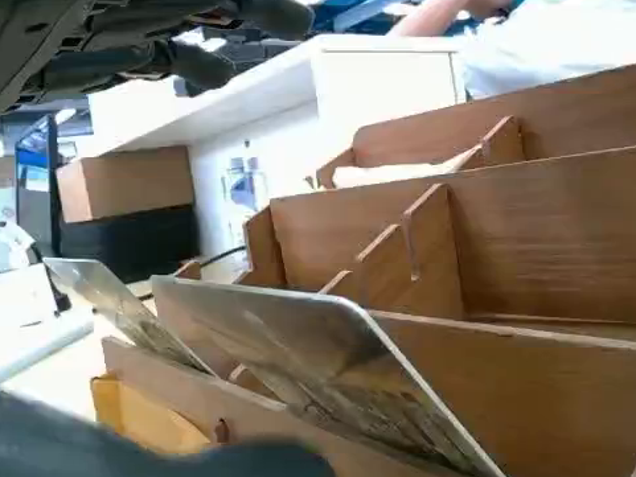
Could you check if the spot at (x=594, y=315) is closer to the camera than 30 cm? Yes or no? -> Yes
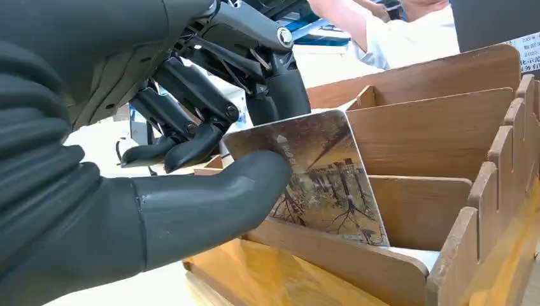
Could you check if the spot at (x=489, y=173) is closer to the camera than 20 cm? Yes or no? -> Yes
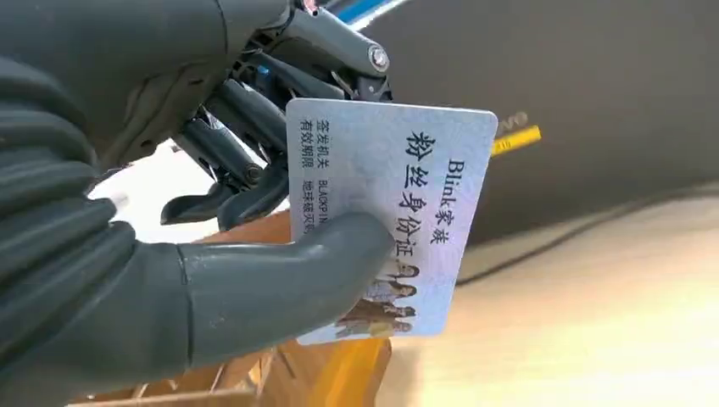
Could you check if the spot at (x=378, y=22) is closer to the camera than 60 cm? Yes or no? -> Yes
